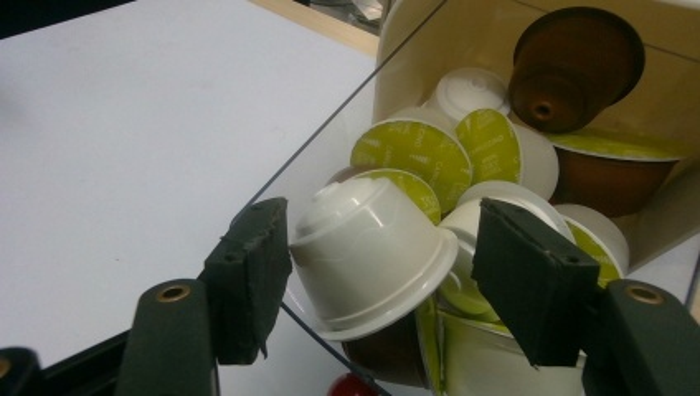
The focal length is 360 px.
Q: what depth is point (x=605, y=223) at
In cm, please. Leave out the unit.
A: 13.2
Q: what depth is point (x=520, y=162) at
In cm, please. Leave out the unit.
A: 13.3
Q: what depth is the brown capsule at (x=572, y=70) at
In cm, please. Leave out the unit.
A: 14.4
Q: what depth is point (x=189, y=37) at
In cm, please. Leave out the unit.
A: 45.2
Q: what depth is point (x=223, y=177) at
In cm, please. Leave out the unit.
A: 31.2
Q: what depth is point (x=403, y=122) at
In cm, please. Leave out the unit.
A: 14.2
